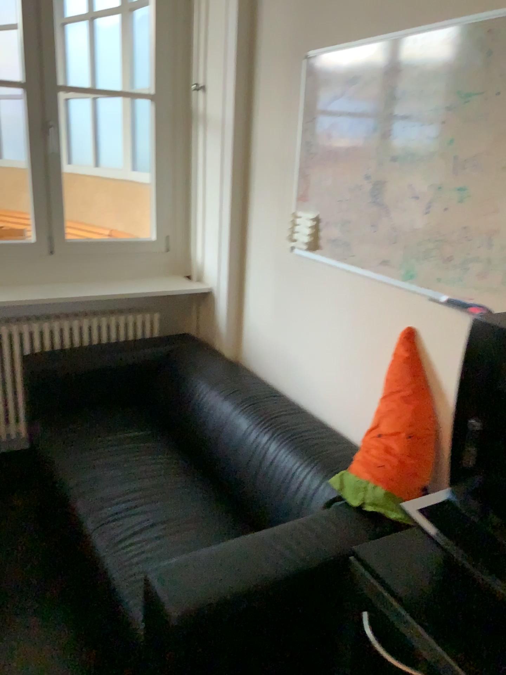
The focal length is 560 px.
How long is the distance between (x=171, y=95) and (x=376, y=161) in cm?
198

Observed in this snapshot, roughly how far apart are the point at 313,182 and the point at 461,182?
2.34 feet

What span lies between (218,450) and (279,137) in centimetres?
128

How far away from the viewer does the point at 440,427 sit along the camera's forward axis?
154 cm

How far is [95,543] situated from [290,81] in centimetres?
179

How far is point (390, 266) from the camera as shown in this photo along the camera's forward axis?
1.73 m

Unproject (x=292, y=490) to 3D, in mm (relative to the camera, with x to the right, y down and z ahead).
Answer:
(133, 524, 1835)

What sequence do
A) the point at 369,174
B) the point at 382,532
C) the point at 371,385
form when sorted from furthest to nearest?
the point at 371,385 > the point at 369,174 > the point at 382,532

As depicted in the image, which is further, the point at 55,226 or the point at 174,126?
the point at 174,126

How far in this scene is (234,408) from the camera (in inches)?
86.0

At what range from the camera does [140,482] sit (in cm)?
201

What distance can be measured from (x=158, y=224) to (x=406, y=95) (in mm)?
2219

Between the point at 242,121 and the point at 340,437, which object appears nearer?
the point at 340,437

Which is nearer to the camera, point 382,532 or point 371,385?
point 382,532

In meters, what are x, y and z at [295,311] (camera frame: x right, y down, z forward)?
(0.18, -0.08, 2.28)

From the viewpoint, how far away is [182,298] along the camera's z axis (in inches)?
121

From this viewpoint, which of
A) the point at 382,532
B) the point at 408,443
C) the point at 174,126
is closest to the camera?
the point at 382,532

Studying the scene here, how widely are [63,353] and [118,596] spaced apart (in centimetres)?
138

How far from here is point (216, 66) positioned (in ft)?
8.65

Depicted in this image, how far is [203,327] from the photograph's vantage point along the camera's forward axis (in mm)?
3166

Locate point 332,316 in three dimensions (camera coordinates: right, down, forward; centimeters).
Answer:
(29, -5, 206)

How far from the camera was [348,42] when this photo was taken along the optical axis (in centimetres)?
182

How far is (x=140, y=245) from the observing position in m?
3.08
